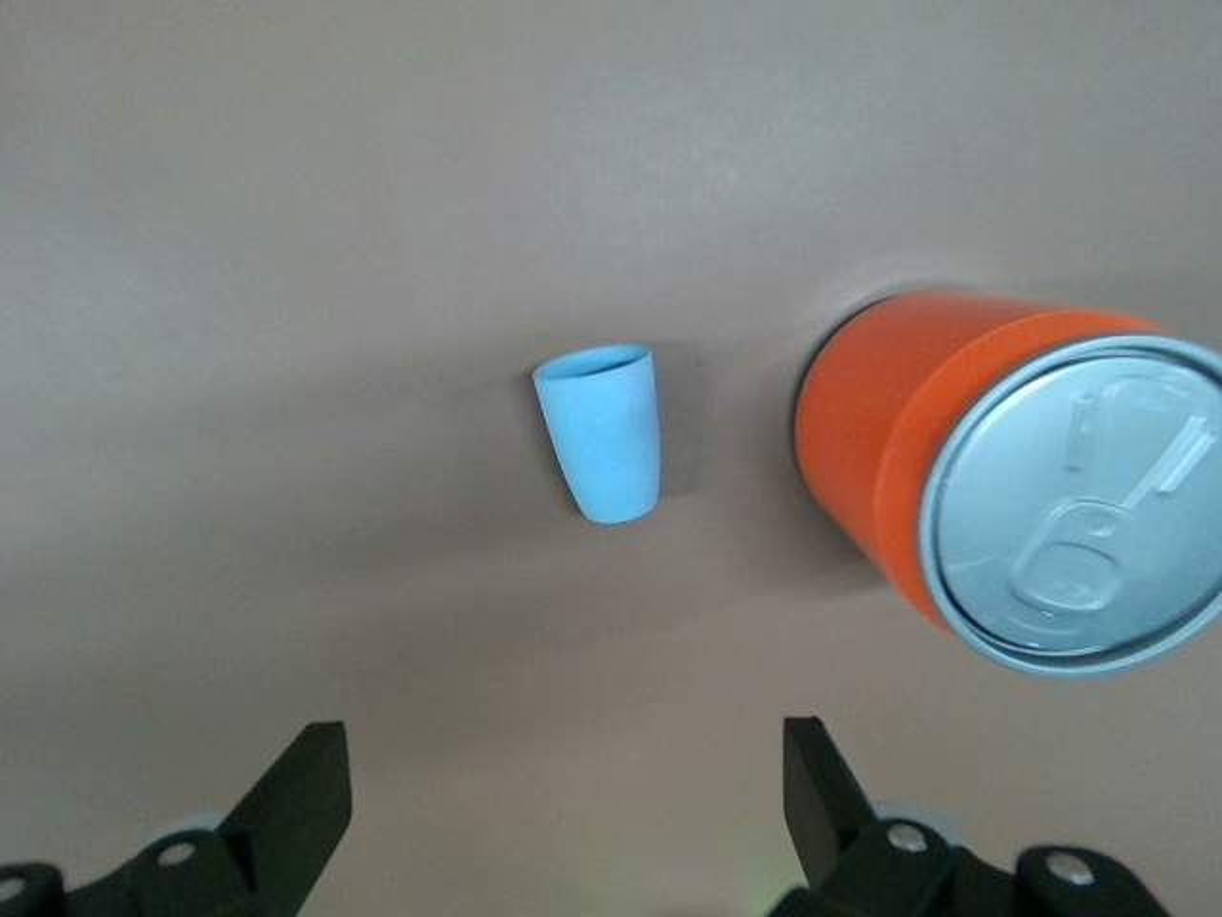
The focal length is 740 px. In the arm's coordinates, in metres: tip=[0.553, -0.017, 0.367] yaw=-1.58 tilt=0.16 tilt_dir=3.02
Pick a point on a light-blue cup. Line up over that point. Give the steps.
Light-blue cup: at (596, 392)
Going straight down, the gripper lands at: (601, 425)
Offset right in the image ≈ -0.003 m
Offset up in the image ≈ 0.021 m
Image right, in the arm's axes = (cos(yaw), sin(yaw)) = (cos(-1.58), sin(-1.58)) = (-0.009, -1.000)
Image up, in the arm's axes = (-sin(yaw), cos(yaw)) = (1.000, -0.009)
Move = offset right * image right + offset up * image up = -0.003 * (-0.009, -1.000) + 0.021 * (1.000, -0.009) = (0.021, 0.003) m
Target = tip + move = (0.553, -0.017) + (0.021, 0.003) = (0.574, -0.014) m
Length of the move = sqrt(0.021^2 + 0.003^2) = 0.021 m
Lined up to begin with (within 0.02 m)? 0.021 >= 0.02, so no
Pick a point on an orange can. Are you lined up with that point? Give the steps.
Orange can: at (1012, 449)
Going straight down, the gripper lands at: (601, 425)
Offset right in the image ≈ 0.186 m
Offset up in the image ≈ 0.017 m (as if seen from straight overhead; perspective puts the point's pixel below the landing spot)
Image right, in the arm's axes = (cos(yaw), sin(yaw)) = (cos(-1.58), sin(-1.58)) = (-0.009, -1.000)
Image up, in the arm's axes = (-sin(yaw), cos(yaw)) = (1.000, -0.009)
Move = offset right * image right + offset up * image up = 0.186 * (-0.009, -1.000) + 0.017 * (1.000, -0.009) = (0.015, -0.186) m
Target = tip + move = (0.553, -0.017) + (0.015, -0.186) = (0.568, -0.203) m
Length of the move = sqrt(0.015^2 + (-0.186)^2) = 0.187 m
Lined up (within 0.02 m)? 0.187 >= 0.02, so no
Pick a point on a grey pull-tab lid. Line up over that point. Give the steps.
Grey pull-tab lid: at (1072, 507)
Going straight down, the gripper lands at: (601, 425)
Offset right in the image ≈ 0.217 m
Offset up in the image ≈ -0.010 m
Image right, in the arm's axes = (cos(yaw), sin(yaw)) = (cos(-1.58), sin(-1.58)) = (-0.009, -1.000)
Image up, in the arm's axes = (-sin(yaw), cos(yaw)) = (1.000, -0.009)
Move = offset right * image right + offset up * image up = 0.217 * (-0.009, -1.000) + (-0.010) * (1.000, -0.009) = (-0.012, -0.217) m
Target = tip + move = (0.553, -0.017) + (-0.012, -0.217) = (0.541, -0.234) m
Length of the move = sqrt((-0.012)^2 + (-0.217)^2) = 0.217 m
Lined up to begin with (within 0.02 m)? 0.217 >= 0.02, so no
